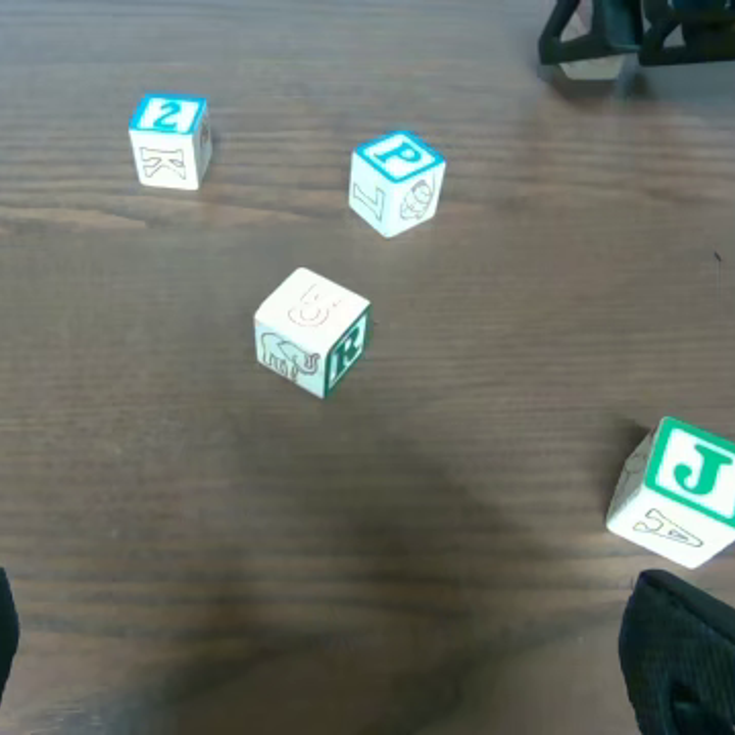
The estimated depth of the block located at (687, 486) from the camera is 19.3 cm.
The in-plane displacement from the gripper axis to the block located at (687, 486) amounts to 11.0 cm right and 4.4 cm down.
